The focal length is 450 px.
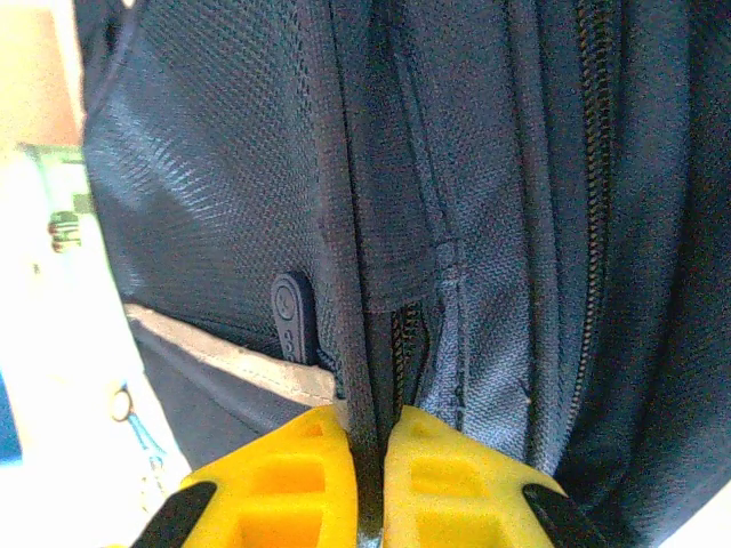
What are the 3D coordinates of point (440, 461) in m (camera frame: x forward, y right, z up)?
(0.071, 0.012, -0.030)

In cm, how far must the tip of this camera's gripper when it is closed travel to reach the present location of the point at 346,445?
2.0

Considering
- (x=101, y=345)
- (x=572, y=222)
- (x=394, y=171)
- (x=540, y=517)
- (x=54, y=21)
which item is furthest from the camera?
(x=54, y=21)

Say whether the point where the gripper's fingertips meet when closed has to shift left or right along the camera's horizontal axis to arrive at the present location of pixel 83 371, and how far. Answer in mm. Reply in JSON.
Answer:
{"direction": "left", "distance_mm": 277}

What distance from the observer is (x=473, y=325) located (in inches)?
4.13

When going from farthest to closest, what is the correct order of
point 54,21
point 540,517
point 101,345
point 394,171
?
point 54,21 → point 101,345 → point 394,171 → point 540,517

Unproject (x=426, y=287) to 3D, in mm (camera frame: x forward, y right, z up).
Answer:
(89, 13, -3)

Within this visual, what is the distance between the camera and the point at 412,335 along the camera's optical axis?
3.45 inches

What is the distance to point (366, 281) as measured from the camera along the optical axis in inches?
3.06

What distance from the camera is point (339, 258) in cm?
7.6

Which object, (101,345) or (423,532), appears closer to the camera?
(423,532)

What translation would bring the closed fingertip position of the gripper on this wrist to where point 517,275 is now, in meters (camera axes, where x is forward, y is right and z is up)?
(0.012, 0.035, 0.033)

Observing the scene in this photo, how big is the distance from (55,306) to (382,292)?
0.476 metres

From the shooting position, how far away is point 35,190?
16.32 inches

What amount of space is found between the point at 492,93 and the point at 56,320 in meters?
0.492

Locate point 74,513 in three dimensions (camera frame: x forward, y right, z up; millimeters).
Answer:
(635, -413, -342)

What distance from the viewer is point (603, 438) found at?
0.134m

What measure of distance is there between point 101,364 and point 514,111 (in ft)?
1.555

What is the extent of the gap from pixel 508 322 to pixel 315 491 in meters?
0.062

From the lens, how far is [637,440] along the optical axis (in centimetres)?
13.1

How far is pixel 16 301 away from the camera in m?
0.585

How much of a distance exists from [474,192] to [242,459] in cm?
7.0

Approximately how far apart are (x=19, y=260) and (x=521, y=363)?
607 millimetres

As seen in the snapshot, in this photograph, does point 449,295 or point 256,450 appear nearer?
point 256,450

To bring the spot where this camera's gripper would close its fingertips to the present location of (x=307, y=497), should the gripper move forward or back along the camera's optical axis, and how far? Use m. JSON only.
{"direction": "back", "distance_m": 0.034}

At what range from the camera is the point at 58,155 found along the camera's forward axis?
1.418 ft

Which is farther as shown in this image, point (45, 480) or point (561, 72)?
point (45, 480)
